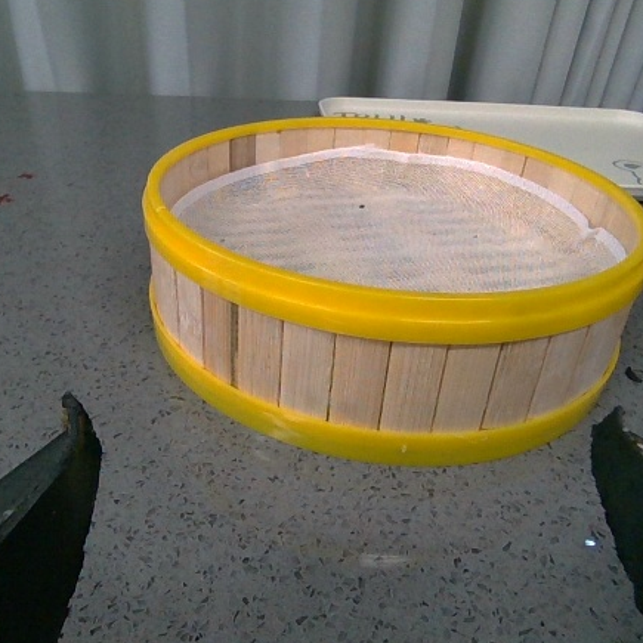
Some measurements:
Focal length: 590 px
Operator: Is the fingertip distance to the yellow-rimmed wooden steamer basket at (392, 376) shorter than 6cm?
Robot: No.
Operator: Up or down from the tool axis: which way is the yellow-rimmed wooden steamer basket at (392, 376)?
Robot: Down.
